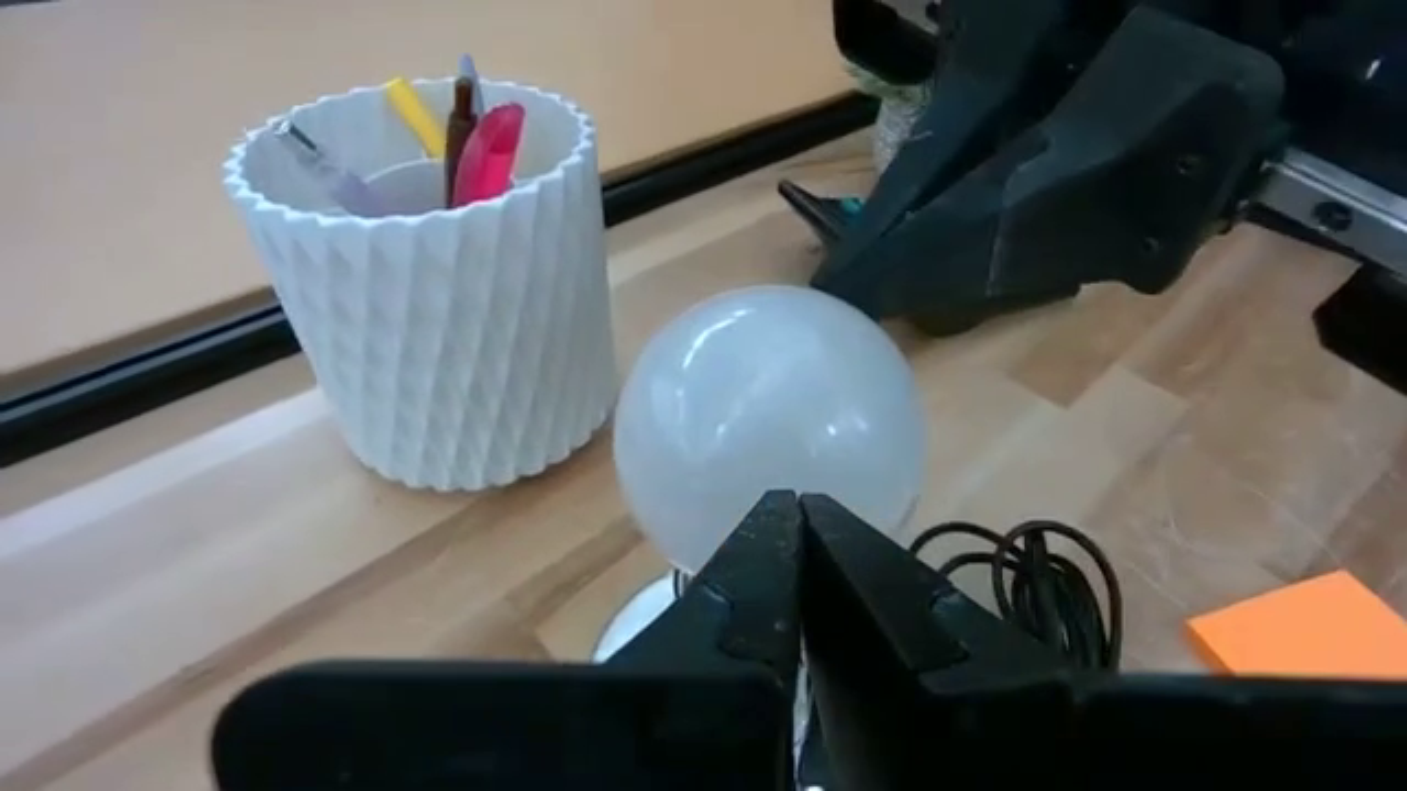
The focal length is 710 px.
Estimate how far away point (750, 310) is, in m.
0.13
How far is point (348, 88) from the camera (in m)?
0.61
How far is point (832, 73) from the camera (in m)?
0.69
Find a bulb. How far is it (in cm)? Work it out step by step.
Location: (770, 396)
Edge pixels: (613, 451), (918, 393)
Span in pixels = √((918 - 613)² + (451 - 393)²) = 310 px
True span ≈ 5.9 cm
Distance = focal length · true span / span in pixels = 710 · 5.9 / 310 = 13.5 cm
